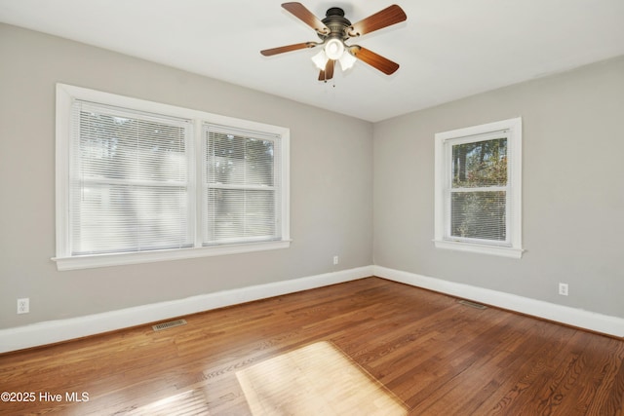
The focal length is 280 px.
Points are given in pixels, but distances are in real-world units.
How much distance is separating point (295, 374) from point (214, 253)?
172cm

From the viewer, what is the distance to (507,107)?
10.9ft

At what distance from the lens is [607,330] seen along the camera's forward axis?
8.69ft

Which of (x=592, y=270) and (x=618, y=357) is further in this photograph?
(x=592, y=270)

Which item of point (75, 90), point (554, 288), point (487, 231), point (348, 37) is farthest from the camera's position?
point (487, 231)

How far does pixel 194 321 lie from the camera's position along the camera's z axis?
290 cm

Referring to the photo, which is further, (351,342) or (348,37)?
(351,342)

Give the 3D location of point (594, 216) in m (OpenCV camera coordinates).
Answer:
(2.77, 0.09, 2.77)

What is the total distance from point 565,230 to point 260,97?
374cm

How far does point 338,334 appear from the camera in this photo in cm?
266

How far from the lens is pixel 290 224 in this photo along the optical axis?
3.84 meters

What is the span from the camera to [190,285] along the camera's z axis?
10.2 ft

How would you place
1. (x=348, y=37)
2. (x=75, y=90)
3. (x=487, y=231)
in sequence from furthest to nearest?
(x=487, y=231)
(x=75, y=90)
(x=348, y=37)

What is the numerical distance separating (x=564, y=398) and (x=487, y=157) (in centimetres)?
261

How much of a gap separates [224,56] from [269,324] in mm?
2712

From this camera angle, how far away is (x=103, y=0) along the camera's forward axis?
2.01 metres

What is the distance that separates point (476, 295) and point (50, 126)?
15.8ft

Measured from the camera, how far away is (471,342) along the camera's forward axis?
251cm

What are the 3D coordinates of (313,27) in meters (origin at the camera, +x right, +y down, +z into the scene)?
(0.01, -1.22, 1.90)

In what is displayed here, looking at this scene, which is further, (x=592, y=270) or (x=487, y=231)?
(x=487, y=231)

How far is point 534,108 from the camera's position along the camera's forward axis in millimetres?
3123

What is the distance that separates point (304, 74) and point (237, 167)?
1.32 meters

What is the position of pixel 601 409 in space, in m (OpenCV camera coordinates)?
(1.74, 1.21, 1.69)
